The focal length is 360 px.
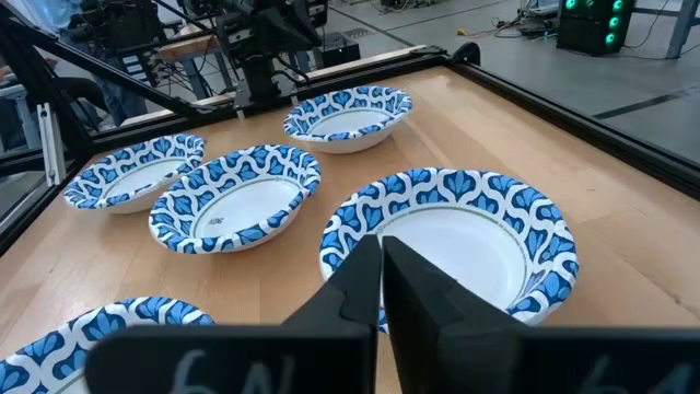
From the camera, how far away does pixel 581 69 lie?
2.735 metres

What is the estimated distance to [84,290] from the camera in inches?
14.05

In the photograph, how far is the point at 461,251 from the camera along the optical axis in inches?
11.86

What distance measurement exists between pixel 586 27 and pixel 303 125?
3386 millimetres

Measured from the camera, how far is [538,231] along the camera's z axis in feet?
0.872

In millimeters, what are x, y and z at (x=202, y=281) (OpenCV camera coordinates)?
(-140, 83, 333)

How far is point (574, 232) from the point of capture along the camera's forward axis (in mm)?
295

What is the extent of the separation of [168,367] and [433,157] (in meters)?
0.432

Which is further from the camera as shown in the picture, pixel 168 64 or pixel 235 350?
pixel 168 64

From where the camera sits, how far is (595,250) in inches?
10.89

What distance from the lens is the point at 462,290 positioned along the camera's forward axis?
7.1 centimetres

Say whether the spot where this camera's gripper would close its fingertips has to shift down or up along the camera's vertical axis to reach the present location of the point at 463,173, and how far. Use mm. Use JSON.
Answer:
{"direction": "up", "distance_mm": 38}

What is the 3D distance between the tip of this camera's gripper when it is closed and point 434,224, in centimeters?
23.5

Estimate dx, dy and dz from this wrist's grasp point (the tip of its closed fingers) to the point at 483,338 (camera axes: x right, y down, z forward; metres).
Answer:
(0.008, 0.001, -0.061)

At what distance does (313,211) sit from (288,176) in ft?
0.229

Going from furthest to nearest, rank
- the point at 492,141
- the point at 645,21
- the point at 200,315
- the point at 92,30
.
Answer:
1. the point at 645,21
2. the point at 92,30
3. the point at 492,141
4. the point at 200,315

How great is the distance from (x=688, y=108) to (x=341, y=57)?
2.096 m

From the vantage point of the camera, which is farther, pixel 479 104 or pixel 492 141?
pixel 479 104

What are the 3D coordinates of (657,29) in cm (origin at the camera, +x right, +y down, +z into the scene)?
(271.4, -145.5, 304.5)

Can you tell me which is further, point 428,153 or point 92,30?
point 92,30

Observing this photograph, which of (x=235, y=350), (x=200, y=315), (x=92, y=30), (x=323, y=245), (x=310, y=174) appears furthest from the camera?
(x=92, y=30)

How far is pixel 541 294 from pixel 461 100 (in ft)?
1.412

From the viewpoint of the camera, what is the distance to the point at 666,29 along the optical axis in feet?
9.862

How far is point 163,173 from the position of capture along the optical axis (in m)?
0.539

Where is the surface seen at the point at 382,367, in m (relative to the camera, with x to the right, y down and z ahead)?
(0.022, 0.114, 0.231)

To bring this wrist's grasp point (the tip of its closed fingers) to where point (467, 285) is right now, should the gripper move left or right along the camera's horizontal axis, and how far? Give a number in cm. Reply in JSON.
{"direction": "right", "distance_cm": 8.1}

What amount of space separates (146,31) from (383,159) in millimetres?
1901
